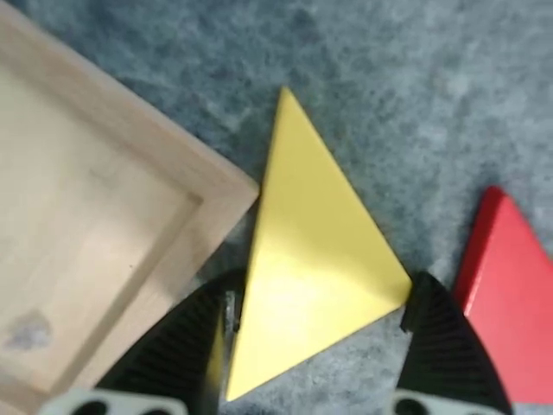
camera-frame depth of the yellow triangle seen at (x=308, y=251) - 10.3 cm.
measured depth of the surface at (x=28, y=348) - 12.9 cm.
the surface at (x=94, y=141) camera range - 10.1 cm.
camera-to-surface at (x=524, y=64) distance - 9.2 cm.
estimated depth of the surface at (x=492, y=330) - 11.3 cm.
